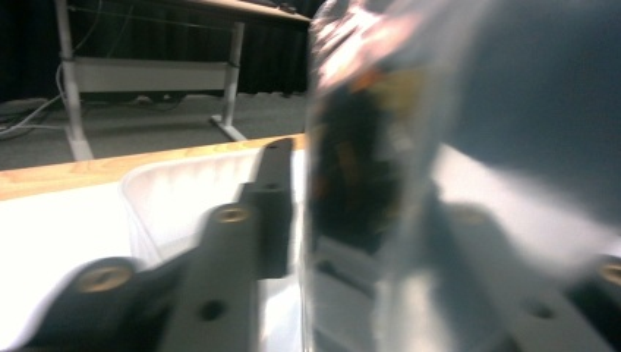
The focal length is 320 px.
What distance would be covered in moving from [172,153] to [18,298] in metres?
0.223

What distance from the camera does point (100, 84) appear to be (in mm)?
1419

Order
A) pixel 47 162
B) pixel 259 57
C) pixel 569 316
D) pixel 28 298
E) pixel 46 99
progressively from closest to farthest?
pixel 569 316 → pixel 28 298 → pixel 47 162 → pixel 46 99 → pixel 259 57

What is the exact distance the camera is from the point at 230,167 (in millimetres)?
219

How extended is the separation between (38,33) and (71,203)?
1788 mm

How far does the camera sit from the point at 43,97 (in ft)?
5.464

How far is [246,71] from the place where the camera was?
2312 millimetres

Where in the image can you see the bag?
(380, 147)

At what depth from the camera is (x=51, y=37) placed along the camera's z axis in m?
1.537

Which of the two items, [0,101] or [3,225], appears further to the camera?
[0,101]

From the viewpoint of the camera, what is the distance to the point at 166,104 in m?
2.021

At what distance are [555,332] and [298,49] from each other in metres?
2.643

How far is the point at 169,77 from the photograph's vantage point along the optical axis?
1.600 meters

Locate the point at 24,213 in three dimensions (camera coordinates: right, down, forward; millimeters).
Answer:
(-226, 29, 248)

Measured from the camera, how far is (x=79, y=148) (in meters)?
1.373

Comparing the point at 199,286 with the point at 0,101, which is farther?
the point at 0,101

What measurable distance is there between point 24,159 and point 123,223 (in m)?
1.466

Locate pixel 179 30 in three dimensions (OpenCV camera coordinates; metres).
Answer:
(-0.706, -0.786, 1.700)
